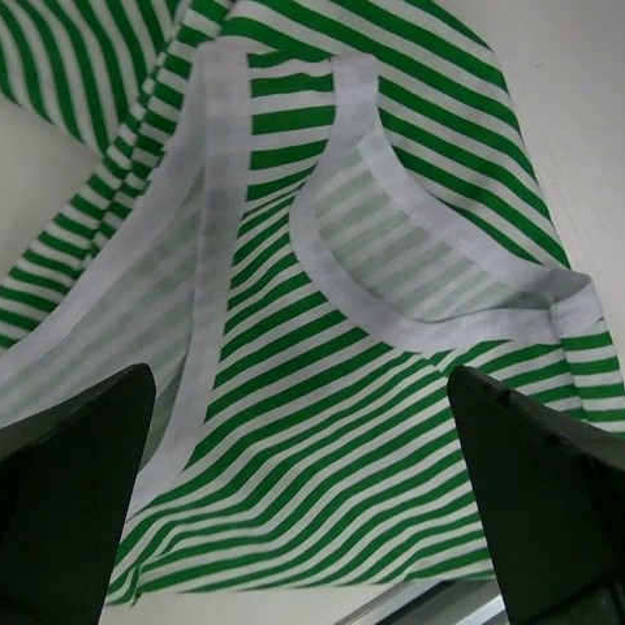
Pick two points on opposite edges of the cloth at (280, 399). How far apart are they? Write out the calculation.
True span ≈ 25.9 cm
Opposite edges: (129, 600), (508, 100)
Span in pixels = √((508 - 129)² + (600 - 100)²) = 627 px
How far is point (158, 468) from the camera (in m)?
0.187
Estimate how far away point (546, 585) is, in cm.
9.5
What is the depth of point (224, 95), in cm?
12.9
